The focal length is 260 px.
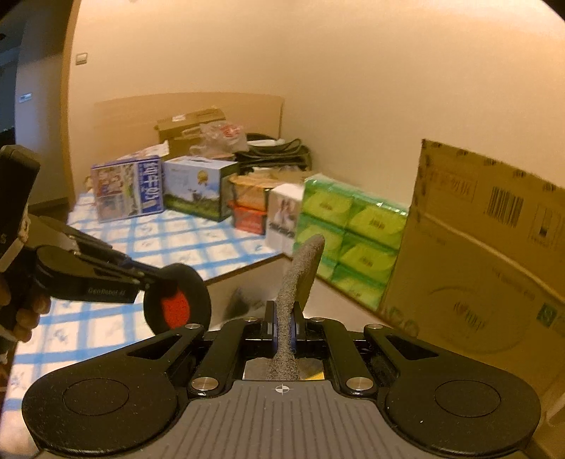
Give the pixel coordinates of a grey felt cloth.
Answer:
[300, 275]

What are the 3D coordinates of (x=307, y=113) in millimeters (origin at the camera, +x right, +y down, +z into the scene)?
(159, -831, 1540)

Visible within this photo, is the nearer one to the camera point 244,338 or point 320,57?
point 244,338

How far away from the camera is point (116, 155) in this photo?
1.391 m

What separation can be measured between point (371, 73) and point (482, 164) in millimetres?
1034

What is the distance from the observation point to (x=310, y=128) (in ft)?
5.044

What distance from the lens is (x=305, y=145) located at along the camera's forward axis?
63.87 inches

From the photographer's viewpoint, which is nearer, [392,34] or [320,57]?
[392,34]

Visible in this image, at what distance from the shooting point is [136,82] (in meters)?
1.274

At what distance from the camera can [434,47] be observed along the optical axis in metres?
0.703

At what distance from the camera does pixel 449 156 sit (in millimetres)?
347

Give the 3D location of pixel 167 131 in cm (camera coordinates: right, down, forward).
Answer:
(-67.3, -65.5, 134.1)

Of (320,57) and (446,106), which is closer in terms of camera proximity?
(446,106)

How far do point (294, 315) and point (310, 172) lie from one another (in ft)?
4.631

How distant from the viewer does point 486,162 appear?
287 millimetres

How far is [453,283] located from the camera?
37.3 centimetres

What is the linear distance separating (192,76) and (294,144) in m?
0.847

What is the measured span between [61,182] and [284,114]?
243.9 cm
